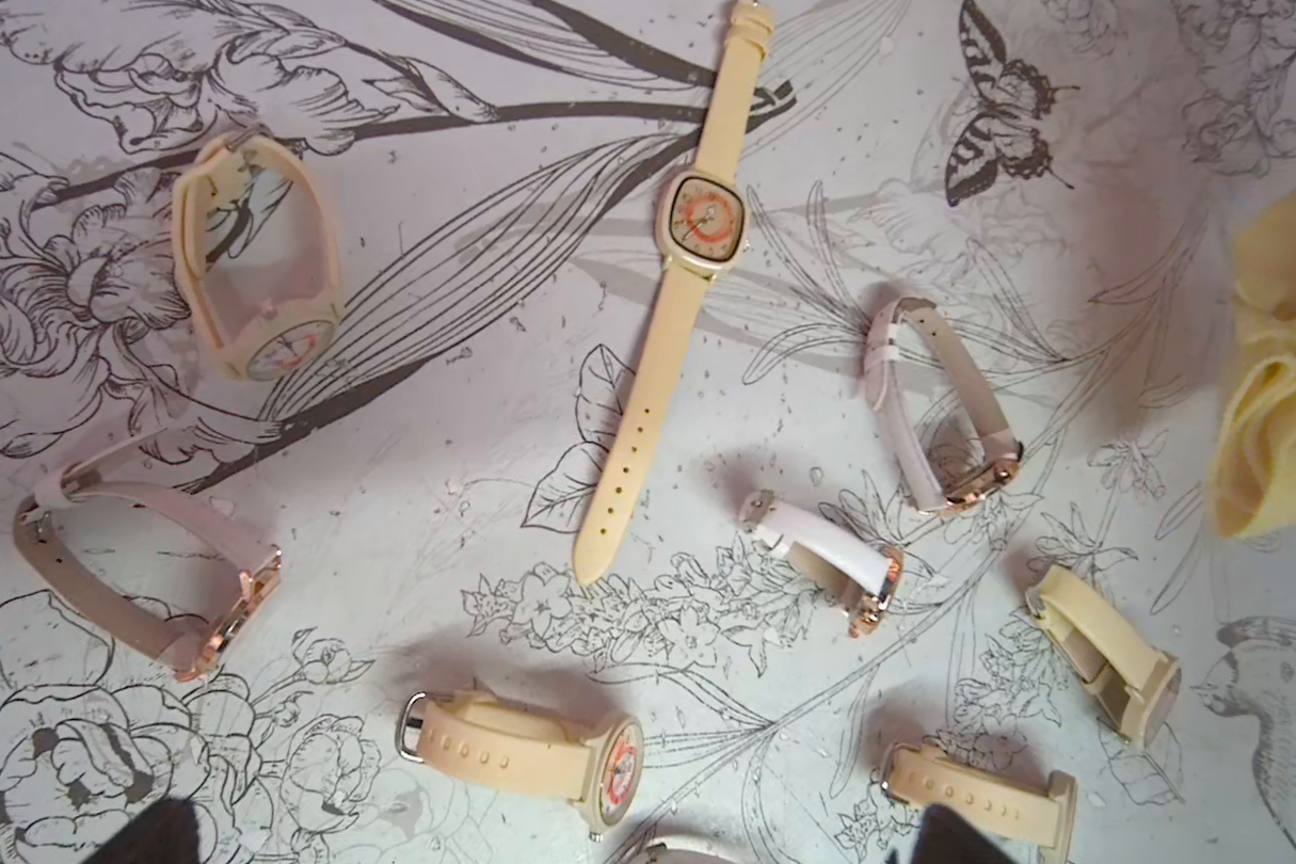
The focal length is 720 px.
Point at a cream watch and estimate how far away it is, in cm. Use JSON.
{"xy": [1125, 671], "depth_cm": 26.1}
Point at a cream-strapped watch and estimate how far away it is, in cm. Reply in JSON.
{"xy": [699, 226], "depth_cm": 26.3}
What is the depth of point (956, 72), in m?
0.31
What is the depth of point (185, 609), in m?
0.22
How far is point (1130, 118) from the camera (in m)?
0.33
